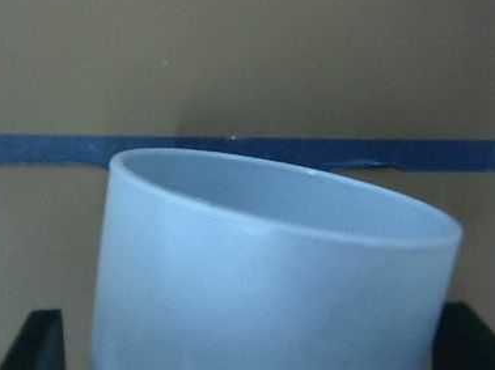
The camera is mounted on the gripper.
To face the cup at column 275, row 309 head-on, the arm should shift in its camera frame up.
